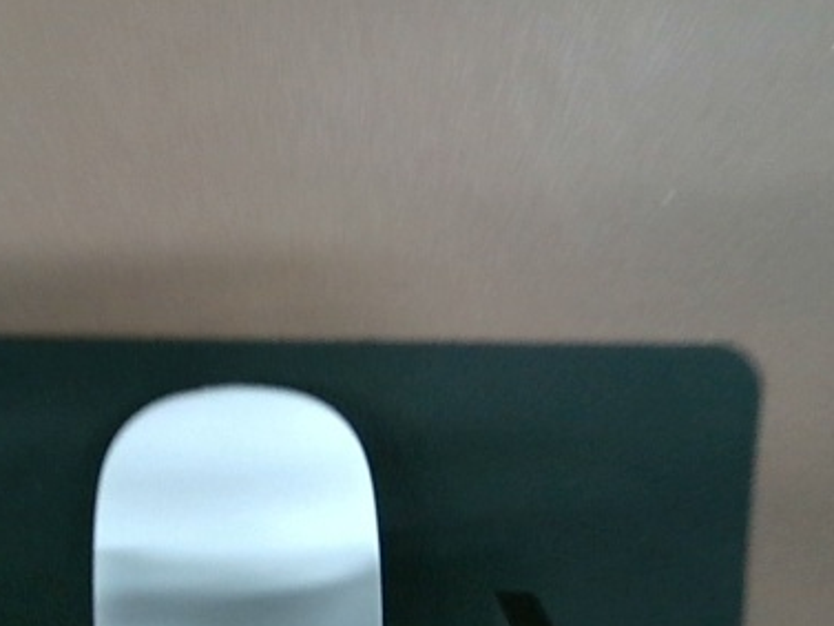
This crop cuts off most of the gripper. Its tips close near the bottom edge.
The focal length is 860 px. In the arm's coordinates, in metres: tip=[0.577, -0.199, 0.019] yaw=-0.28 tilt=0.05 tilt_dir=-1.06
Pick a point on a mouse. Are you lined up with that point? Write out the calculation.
Mouse: pixel (240, 600)
Where the gripper would land: (243, 593)
Offset right in the image ≈ -0.002 m
Offset up in the image ≈ -0.002 m
Image right, in the arm's axes = (cos(yaw), sin(yaw)) = (cos(-0.28), sin(-0.28)) = (0.961, -0.276)
Image up, in the arm's axes = (-sin(yaw), cos(yaw)) = (0.276, 0.961)
Move = offset right · image right + offset up · image up = -0.002 · (0.961, -0.276) + (-0.002) · (0.276, 0.961) = (-0.002, -0.001) m
Goal = tip + move = (0.577, -0.199) + (-0.002, -0.001) = (0.575, -0.200) m
Distance to move = √((-0.002)² + (-0.001)²) = 0.002 m
Lined up (within 0.02 m)? 0.002 < 0.02, so yes
